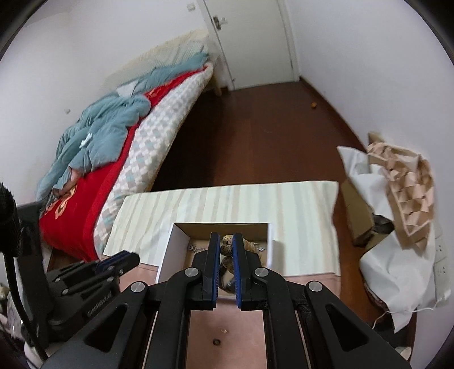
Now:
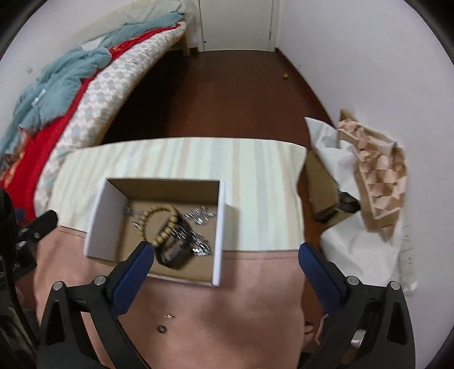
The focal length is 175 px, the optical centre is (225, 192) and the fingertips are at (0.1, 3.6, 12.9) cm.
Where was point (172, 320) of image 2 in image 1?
[226, 334]
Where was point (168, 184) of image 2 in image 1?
[226, 227]
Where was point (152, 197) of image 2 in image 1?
[212, 237]
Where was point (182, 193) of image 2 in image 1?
[236, 233]
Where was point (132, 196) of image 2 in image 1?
[194, 237]
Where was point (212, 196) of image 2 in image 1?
[262, 235]
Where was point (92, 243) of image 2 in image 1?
[162, 274]
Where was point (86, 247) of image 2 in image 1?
[158, 278]
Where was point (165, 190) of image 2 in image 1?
[222, 231]
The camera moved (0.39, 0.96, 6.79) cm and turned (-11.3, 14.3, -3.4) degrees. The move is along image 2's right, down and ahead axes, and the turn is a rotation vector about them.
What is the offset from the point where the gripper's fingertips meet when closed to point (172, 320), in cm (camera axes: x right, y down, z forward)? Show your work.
Same point in image 1: (226, 334)
Lens distortion: too large to triangulate
Depth ≈ 19.1 cm
Right of the camera ≈ -7.5 cm
Down from the camera ≈ 18.1 cm
Offset = (right, down, depth) - fingertips = (-7.5, 18.1, 19.1) - (0.1, 3.6, 12.9) = (-7.6, 14.5, 6.2) cm
Would closing now pinch that exact spot? no
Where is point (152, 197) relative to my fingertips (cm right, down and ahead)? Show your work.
Same point in image 1: (212, 237)
Lens distortion: too large to triangulate
Depth ≈ 26.1 cm
Right of the camera ≈ -11.6 cm
Down from the camera ≈ 0.8 cm
Offset = (right, down, depth) - fingertips = (-11.6, 0.8, 26.1) - (0.1, 3.6, 12.9) = (-11.7, -2.8, 13.2) cm
Would closing now pinch that exact spot? no
